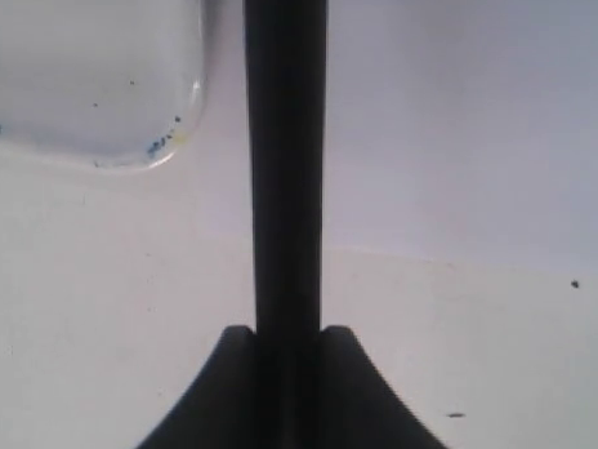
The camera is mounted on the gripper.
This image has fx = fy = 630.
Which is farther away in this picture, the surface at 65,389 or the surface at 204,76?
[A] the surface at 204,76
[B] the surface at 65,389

[B] the surface at 65,389

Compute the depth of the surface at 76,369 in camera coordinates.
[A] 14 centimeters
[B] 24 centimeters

[B] 24 centimeters

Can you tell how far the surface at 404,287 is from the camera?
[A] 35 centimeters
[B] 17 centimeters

[B] 17 centimeters

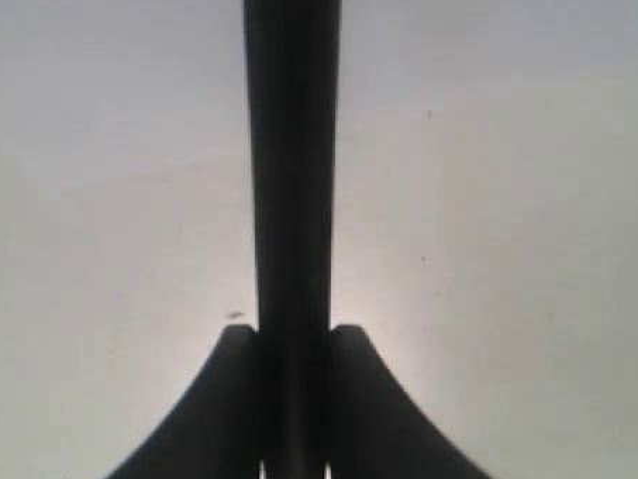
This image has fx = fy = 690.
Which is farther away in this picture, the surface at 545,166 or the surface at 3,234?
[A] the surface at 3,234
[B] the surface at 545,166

[A] the surface at 3,234

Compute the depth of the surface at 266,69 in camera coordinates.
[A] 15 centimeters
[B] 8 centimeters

[B] 8 centimeters

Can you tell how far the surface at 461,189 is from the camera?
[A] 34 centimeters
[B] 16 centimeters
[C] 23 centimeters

[B] 16 centimeters

